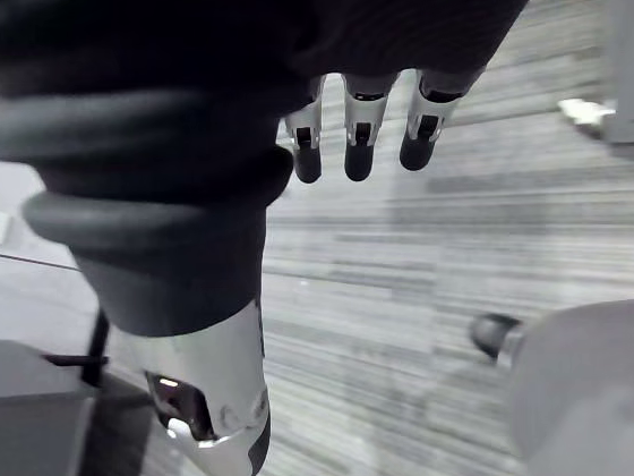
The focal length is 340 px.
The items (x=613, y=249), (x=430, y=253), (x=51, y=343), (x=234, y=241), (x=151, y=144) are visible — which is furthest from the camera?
(x=51, y=343)

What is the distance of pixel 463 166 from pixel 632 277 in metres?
0.30

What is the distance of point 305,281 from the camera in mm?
774

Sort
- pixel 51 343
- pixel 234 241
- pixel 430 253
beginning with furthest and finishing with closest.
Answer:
1. pixel 51 343
2. pixel 430 253
3. pixel 234 241

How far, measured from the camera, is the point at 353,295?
70.1 cm

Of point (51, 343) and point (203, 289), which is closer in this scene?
point (203, 289)

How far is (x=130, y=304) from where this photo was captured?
8.5 centimetres

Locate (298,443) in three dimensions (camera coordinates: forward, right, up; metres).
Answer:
(0.693, -0.039, -0.422)

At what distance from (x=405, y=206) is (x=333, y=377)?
373mm

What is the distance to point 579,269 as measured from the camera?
515 millimetres

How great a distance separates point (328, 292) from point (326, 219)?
166 mm

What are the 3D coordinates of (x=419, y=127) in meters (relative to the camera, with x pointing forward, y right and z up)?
(0.158, 0.047, 0.050)

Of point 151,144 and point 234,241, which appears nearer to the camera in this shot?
point 151,144

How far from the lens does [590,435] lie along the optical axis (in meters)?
0.19

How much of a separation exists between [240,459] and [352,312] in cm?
61.7

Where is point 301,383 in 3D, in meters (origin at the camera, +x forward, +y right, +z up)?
(0.722, -0.033, -0.310)

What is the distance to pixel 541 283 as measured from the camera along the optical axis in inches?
21.03

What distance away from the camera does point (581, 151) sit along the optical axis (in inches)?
21.78

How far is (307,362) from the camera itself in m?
0.73

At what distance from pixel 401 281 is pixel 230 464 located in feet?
1.94

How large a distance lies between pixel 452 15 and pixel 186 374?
88mm

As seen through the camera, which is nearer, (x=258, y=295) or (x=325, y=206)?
(x=258, y=295)

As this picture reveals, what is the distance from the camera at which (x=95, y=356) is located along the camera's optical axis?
0.97 meters
